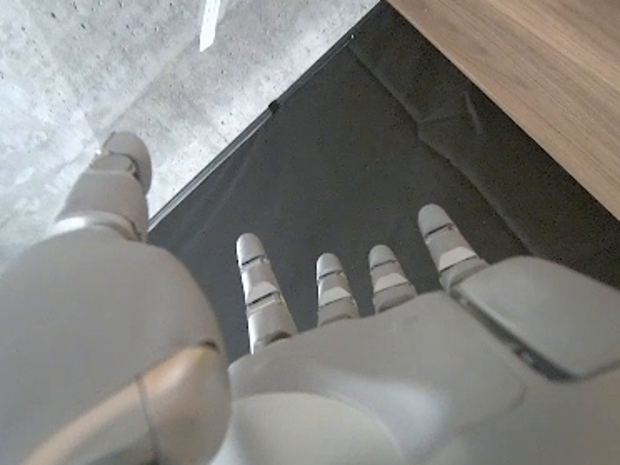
### Camera distance of the surface at [252, 107]?
1026 mm

### Which is farther out, the surface at [137, 35] or the surface at [470, 92]?
the surface at [137, 35]

### camera to the surface at [240, 7] distance pls
861 mm

### How far does the camera sit from the surface at [292, 219]?
707 mm

### What distance separates the surface at [270, 77] from the camera?
988 mm

### Depth estimate for the surface at [49, 179], please.
976 mm

